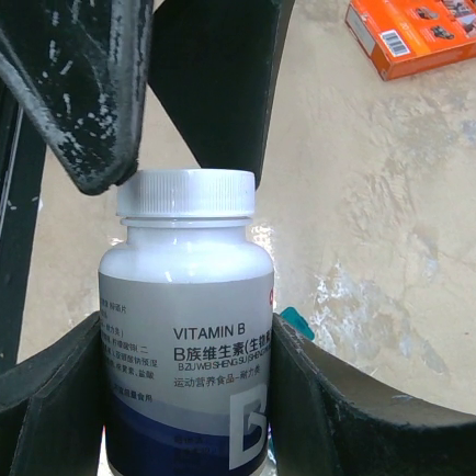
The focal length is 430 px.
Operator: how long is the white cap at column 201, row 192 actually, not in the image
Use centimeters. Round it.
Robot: Best guess, 4 cm.
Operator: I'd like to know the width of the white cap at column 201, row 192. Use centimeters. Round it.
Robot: 1 cm, roughly.
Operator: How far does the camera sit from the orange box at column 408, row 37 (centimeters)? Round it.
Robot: The camera is 43 cm from the orange box at column 408, row 37.
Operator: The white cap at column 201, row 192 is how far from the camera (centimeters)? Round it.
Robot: 10 cm from the camera.
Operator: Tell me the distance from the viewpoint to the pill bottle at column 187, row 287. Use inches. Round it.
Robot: 4 in, roughly.
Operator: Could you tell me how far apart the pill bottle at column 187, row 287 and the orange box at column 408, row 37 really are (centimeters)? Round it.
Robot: I get 46 cm.
